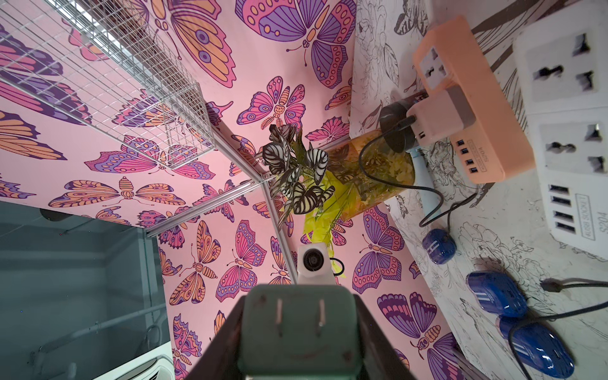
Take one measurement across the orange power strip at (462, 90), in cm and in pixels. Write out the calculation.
Physical size ≈ 15.3 cm
Edge pixels: (431, 30), (507, 177)
Size in pixels = √((507 − 431)² + (177 − 30)²) = 165 px
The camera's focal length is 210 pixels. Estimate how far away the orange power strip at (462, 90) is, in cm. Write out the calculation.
Depth = focal length × physical size / size in pixels = 210 × 15.3 / 165 = 19.5 cm
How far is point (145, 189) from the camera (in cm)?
71.4
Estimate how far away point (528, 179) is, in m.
0.212
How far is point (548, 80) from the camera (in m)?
0.140
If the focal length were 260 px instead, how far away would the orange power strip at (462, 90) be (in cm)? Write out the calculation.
Depth = focal length × physical size / size in pixels = 260 × 15.3 / 165 = 24.1 cm
